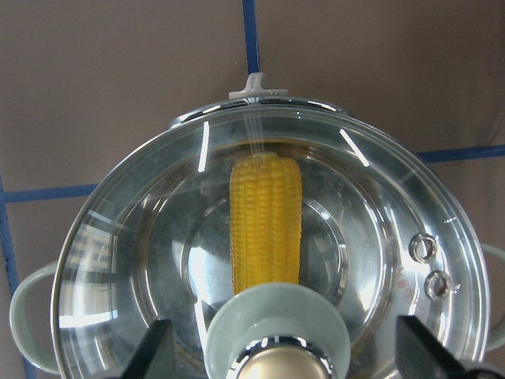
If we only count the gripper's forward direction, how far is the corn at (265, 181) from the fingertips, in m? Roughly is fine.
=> 0.08 m
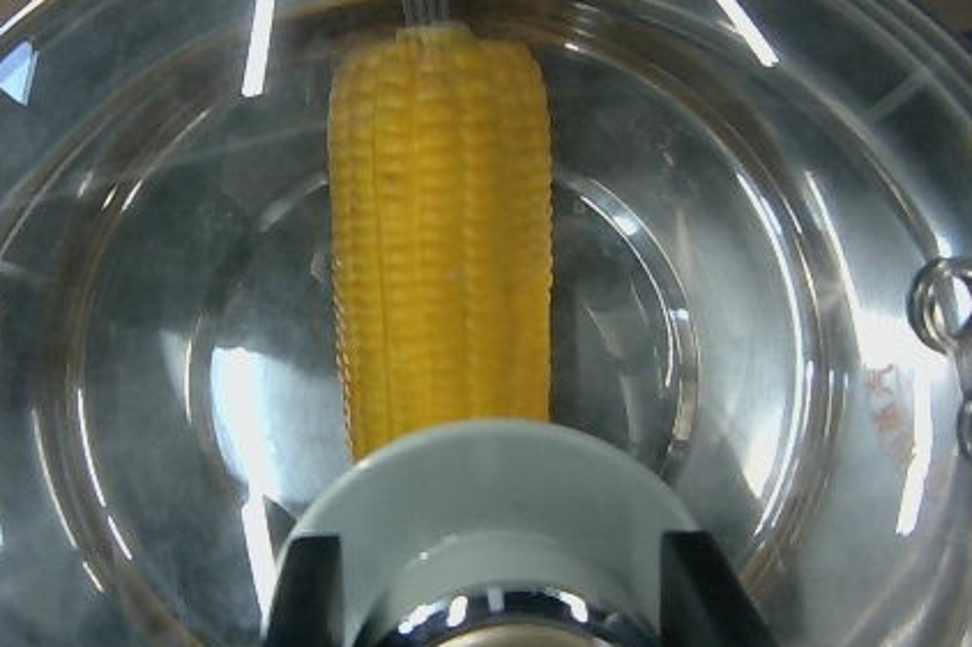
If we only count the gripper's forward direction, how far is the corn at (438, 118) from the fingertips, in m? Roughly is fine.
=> 0.07 m
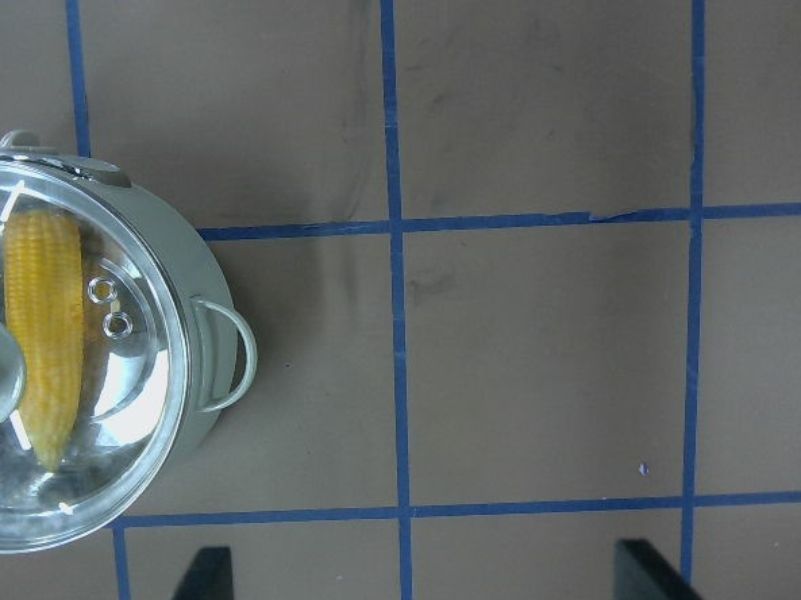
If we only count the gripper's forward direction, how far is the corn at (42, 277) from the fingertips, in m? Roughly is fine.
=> 0.26 m
